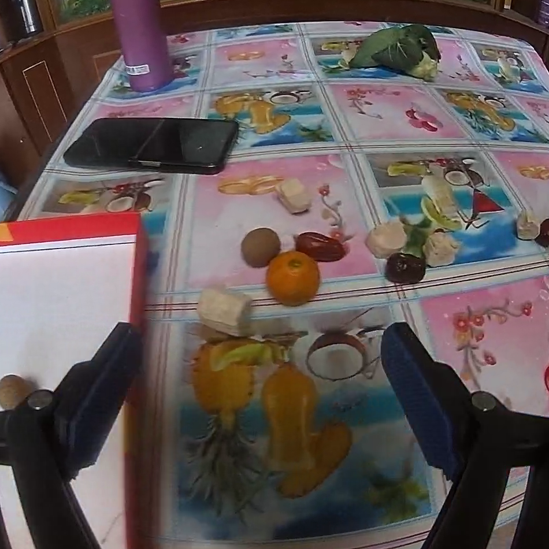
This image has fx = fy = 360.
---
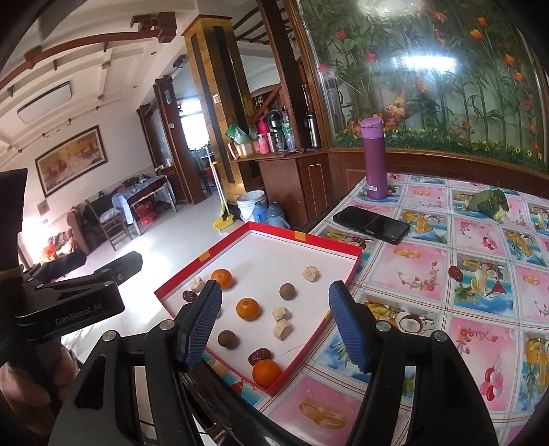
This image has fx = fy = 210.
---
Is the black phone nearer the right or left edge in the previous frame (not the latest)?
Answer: Left.
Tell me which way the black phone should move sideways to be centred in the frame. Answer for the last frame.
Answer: Left.
